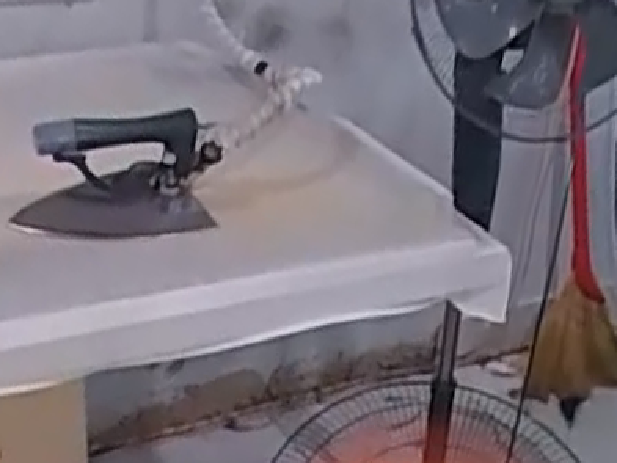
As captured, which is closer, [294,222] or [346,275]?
[346,275]

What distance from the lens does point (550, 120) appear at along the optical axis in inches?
57.89

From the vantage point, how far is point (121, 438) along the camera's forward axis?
2.300 meters

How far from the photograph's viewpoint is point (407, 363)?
264.7cm

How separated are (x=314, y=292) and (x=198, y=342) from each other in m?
0.124

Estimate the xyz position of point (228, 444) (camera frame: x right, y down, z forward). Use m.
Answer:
(-0.160, 0.426, 2.255)

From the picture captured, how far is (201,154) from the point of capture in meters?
1.242

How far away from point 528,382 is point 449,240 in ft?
5.097

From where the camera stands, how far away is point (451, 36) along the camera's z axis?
1384 millimetres

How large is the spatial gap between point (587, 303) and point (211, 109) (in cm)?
111.9

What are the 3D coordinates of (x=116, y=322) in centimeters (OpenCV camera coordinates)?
(-17.3, 8.2, 102.3)

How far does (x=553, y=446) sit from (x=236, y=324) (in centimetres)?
94.2

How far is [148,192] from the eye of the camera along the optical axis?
46.87 inches

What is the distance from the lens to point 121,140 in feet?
4.055

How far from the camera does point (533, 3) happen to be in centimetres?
152.4

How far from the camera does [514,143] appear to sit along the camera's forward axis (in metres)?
1.515

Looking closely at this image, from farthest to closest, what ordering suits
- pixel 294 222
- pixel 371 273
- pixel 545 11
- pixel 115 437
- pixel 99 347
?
pixel 115 437
pixel 545 11
pixel 294 222
pixel 371 273
pixel 99 347

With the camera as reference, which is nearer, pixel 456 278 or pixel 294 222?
pixel 456 278

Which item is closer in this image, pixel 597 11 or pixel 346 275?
pixel 346 275

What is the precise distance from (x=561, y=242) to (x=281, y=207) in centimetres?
107.8

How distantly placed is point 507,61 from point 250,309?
1.783ft

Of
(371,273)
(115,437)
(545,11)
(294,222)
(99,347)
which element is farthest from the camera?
(115,437)

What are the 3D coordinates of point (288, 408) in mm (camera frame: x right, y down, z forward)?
(-43, 374, 2379)
